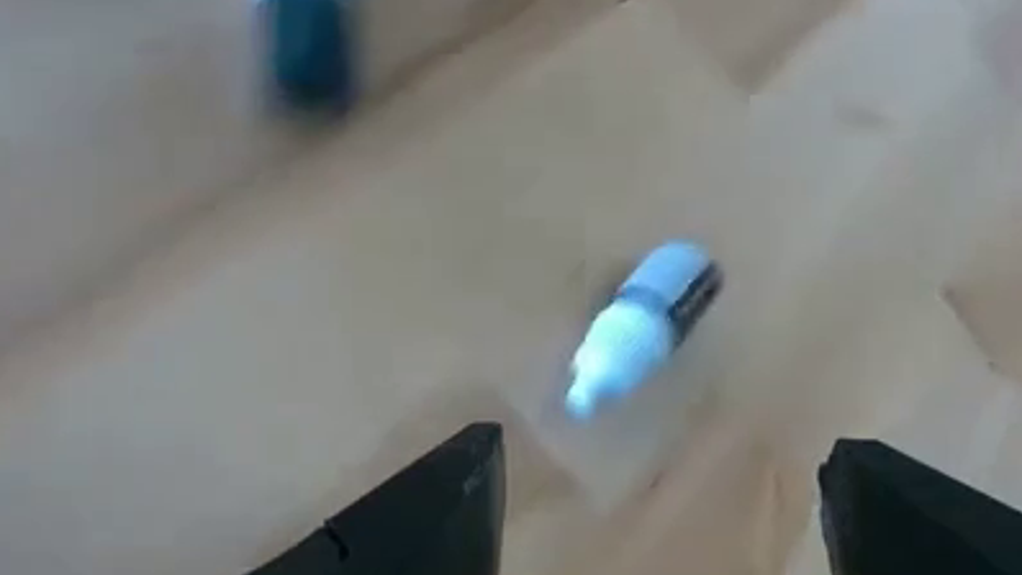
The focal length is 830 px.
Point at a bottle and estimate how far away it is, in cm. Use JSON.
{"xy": [650, 314], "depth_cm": 18.9}
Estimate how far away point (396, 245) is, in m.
0.178
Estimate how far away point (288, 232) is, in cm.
16.6
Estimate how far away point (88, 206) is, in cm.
14.7
